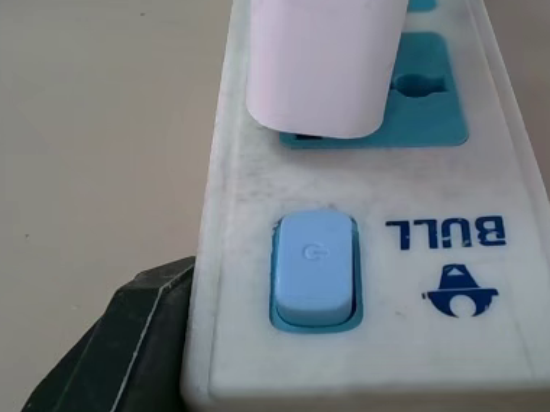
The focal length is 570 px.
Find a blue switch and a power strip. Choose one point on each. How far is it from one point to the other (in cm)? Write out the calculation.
Blue switch: pixel (313, 263), depth ~ 8.0 cm
Power strip: pixel (385, 258), depth ~ 8.4 cm
Difference across the image ~ 1.1 cm
Depth difference = 8.4 - 8.0 = 0.4 cm
Straight-line distance = sqrt(difference across the image**2 + depth difference**2) = sqrt(1.1**2 + 0.4**2) = 1.2 cm
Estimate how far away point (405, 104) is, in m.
0.102
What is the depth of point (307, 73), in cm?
8.6
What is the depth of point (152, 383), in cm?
6.7
